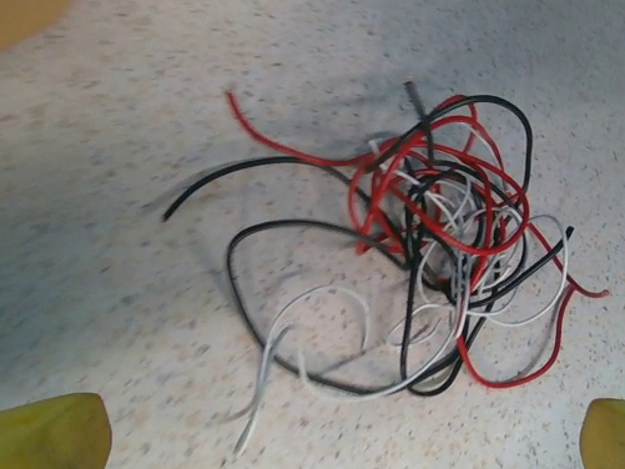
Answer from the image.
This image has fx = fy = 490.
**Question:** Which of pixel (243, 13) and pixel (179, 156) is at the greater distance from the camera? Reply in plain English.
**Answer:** I think pixel (243, 13).

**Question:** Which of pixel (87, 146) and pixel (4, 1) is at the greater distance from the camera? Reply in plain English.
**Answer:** I think pixel (87, 146).

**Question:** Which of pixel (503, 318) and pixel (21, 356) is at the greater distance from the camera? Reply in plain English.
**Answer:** I think pixel (503, 318).

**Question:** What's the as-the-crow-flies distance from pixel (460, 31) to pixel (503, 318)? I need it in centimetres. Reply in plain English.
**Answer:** ~20.5 centimeters

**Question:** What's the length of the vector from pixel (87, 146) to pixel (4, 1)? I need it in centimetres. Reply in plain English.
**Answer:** approx 6.1 centimeters

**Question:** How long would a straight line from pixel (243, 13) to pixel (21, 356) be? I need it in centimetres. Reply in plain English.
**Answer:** ~20.5 centimeters

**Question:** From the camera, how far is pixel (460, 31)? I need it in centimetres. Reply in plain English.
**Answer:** The camera is 34.4 centimeters from pixel (460, 31).

